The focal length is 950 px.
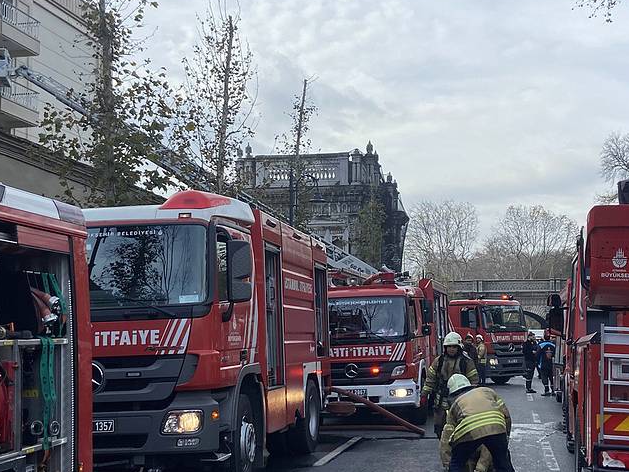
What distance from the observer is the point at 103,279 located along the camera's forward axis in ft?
31.0

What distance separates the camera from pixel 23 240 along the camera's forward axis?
602cm

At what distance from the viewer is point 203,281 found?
9.33m

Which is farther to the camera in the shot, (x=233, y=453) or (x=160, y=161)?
(x=160, y=161)

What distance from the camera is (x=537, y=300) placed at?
2897 inches

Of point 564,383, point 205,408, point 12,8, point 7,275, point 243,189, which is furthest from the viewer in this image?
point 12,8

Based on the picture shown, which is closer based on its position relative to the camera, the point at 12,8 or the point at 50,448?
the point at 50,448

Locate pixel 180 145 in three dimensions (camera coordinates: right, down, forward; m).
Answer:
(-2.67, -1.80, 19.21)

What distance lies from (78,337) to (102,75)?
11.1 metres

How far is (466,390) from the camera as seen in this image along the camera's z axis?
9.03 m

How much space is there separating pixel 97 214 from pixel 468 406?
4.11 m

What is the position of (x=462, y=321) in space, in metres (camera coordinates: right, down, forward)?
(3.57, 2.06, 22.72)

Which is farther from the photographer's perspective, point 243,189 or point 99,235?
point 243,189

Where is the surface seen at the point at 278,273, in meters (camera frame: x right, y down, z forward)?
(-0.44, 0.47, 11.79)

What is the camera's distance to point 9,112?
28.6 meters

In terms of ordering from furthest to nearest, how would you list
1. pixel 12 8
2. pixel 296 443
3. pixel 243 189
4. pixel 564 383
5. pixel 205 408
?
pixel 12 8
pixel 243 189
pixel 564 383
pixel 296 443
pixel 205 408

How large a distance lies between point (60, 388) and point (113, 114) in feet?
35.8

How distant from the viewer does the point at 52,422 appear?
21.2ft

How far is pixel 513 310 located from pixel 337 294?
15010mm

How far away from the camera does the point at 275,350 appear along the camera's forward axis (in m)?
11.6

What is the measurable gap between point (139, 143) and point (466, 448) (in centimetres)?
963

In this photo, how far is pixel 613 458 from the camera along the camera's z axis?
27.5 ft

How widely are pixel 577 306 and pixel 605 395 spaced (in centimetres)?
299
